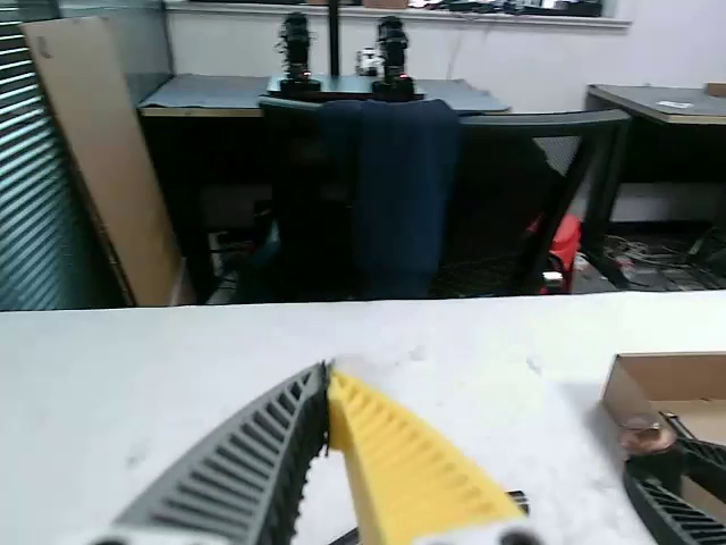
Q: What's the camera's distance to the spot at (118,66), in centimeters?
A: Roughly 116.3 centimeters from the viewpoint.
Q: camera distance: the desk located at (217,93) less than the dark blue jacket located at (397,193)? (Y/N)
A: N.
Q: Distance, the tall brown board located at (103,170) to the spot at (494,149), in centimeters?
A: My estimate is 78.9 centimeters.
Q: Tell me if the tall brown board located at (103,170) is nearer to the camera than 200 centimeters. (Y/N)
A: Y.
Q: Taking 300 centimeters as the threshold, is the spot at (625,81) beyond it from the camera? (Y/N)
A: N.
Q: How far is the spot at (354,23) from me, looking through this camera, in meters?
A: The spot at (354,23) sits about 1.699 meters away.
